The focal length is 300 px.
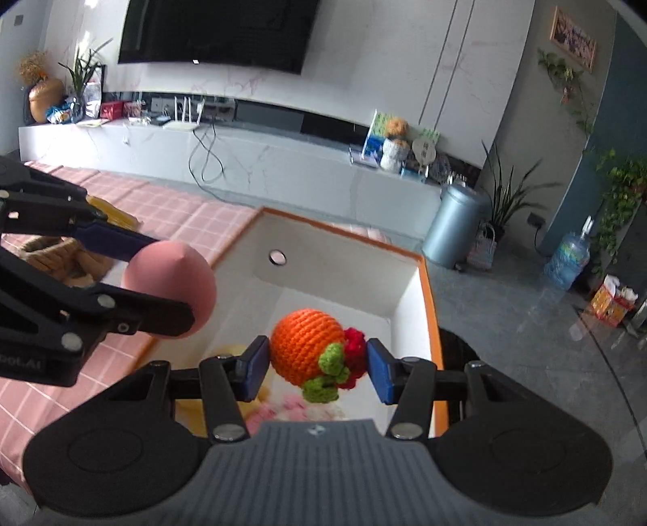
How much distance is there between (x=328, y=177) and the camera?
1.505m

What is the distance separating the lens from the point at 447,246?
1.445 m

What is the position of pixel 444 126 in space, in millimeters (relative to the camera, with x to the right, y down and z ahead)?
(722, -848, 1494)

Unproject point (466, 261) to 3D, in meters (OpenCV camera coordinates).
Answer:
(0.839, -0.064, 1.576)

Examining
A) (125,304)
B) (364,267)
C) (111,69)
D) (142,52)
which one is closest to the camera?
(125,304)

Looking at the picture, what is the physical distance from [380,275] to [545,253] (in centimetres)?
226.3

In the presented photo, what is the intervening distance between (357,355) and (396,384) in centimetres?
3.6

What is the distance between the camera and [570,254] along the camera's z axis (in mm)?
1628

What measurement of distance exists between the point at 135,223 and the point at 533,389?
1362 millimetres

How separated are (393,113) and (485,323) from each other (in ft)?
3.940

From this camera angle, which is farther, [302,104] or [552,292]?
[552,292]

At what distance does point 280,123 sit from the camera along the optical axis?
1.592 meters

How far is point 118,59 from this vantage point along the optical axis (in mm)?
1231

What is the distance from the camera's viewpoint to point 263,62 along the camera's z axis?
1298 mm

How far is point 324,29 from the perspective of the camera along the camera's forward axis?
4.072ft

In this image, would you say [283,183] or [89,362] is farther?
[283,183]

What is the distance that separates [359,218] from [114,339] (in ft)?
4.792

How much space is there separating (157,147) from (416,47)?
5.075ft

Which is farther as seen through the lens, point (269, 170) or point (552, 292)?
point (552, 292)

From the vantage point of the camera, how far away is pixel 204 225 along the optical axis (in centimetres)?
51.5

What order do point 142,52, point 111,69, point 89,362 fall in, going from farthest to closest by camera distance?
point 111,69 > point 142,52 > point 89,362

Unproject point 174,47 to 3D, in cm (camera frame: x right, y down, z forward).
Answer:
(-82.4, -128.9, 122.8)

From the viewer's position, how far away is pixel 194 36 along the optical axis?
3.911 feet
